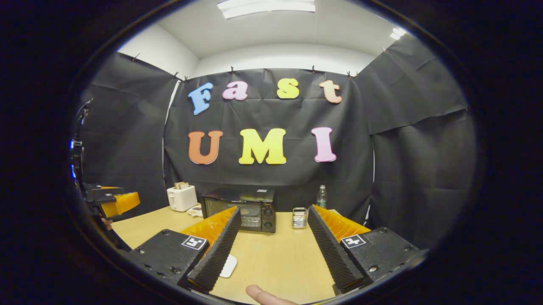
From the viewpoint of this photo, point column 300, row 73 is 1133 millimetres away.
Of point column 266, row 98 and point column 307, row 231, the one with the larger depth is point column 266, row 98.
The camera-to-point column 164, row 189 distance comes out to 805 millimetres.
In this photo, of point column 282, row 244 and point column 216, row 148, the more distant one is point column 216, row 148.
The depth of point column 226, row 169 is 1000 millimetres.
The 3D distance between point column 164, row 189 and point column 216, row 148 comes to 603 millimetres.
